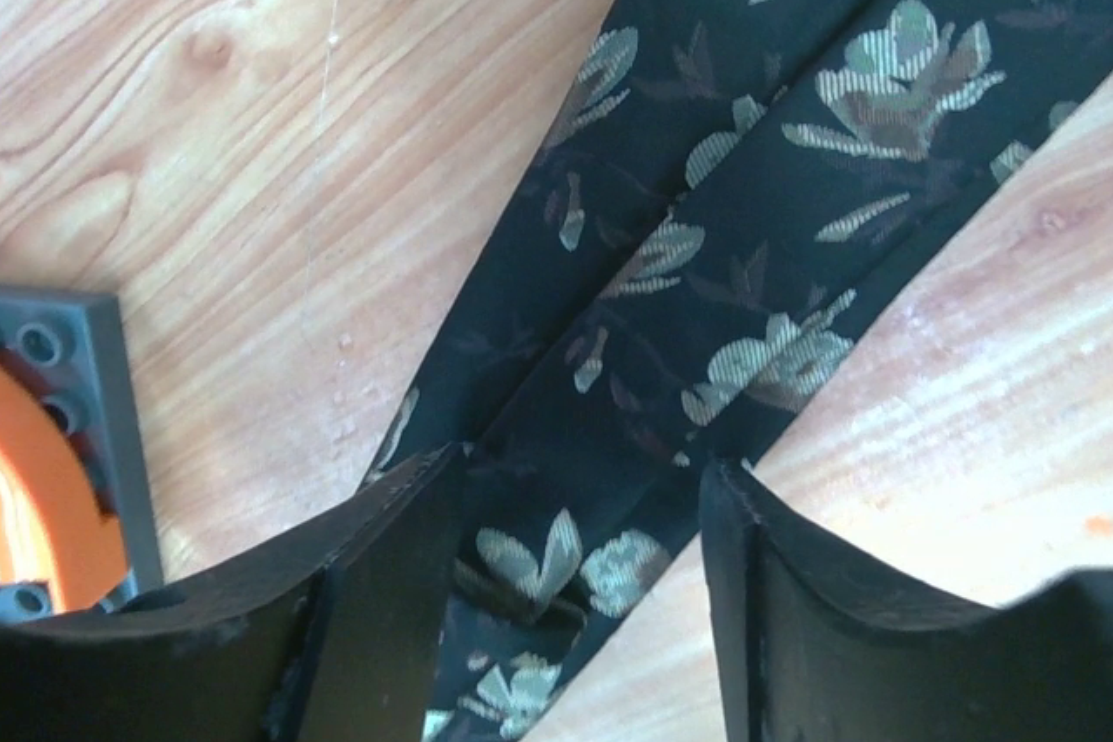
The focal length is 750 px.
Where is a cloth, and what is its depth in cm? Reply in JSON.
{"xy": [817, 98], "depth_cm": 12.3}
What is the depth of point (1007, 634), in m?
0.043
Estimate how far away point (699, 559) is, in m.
0.166
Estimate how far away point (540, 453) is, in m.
0.150
